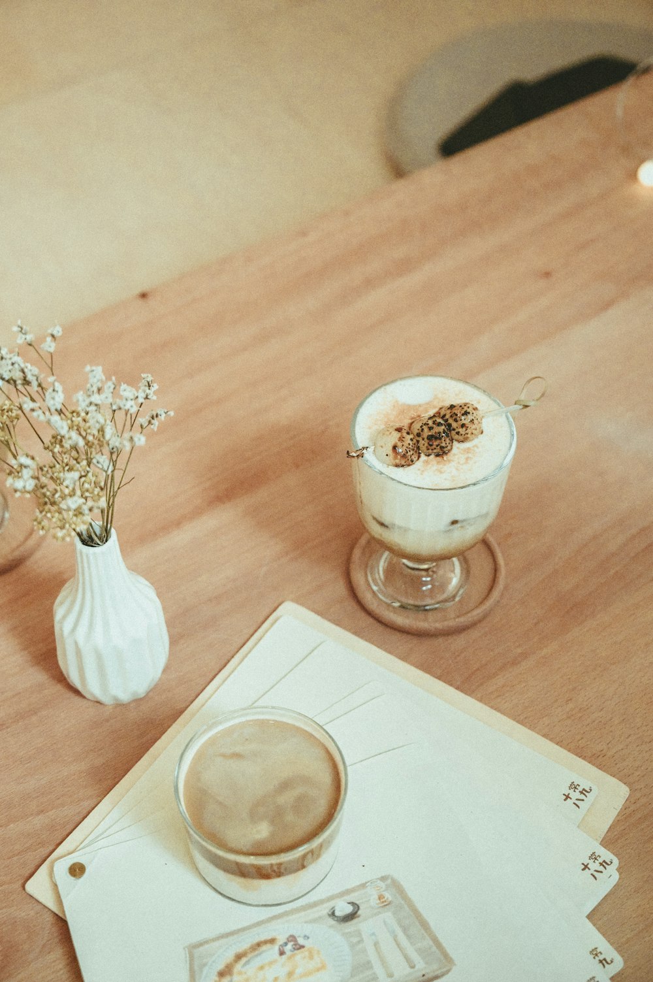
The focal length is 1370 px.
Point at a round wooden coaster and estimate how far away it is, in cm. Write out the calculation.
Location: (442, 616)
Edges: (356, 594), (501, 590)
Size in the image = sqrt((501 - 356)**2 + (594 - 590)**2) = 145 px
Actual size ~ 8.6 cm
Distance from the camera = focal length * actual size / size in the image = 1370 * 8.6 / 145 = 81.3 cm
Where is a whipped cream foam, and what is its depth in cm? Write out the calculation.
Location: (425, 402)
Edges: (358, 408), (508, 452)
Size in the image = sqrt((508 - 358)**2 + (452 - 408)**2) = 156 px
Actual size ~ 8.7 cm
Distance from the camera = focal length * actual size / size in the image = 1370 * 8.7 / 156 = 76.4 cm
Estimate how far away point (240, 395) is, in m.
0.927
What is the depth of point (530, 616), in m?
0.809
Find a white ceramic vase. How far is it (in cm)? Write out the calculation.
Location: (109, 628)
Edges: (95, 547), (121, 700)
Size in the image = sqrt((121 - 95)**2 + (700 - 547)**2) = 155 px
Actual size ~ 8.3 cm
Distance from the camera = focal length * actual size / size in the image = 1370 * 8.3 / 155 = 73.4 cm
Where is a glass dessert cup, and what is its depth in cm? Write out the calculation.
Location: (430, 527)
Edges: (414, 632), (450, 380)
Size in the image = sqrt((450 - 414)**2 + (632 - 380)**2) = 255 px
Actual size ~ 14.5 cm
Distance from the camera = focal length * actual size / size in the image = 1370 * 14.5 / 255 = 77.9 cm
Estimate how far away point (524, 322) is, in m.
0.976
